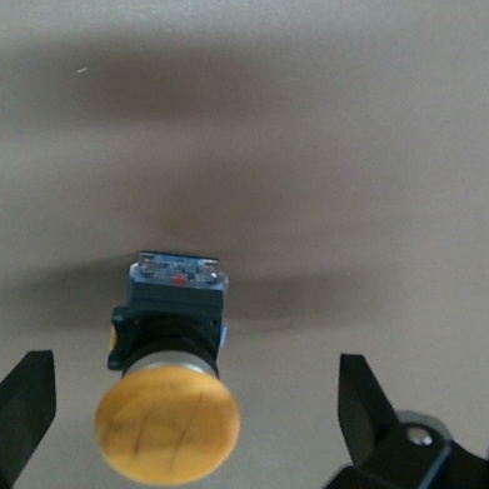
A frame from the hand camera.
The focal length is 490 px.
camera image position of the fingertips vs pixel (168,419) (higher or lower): higher
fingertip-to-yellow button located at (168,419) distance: 41 mm
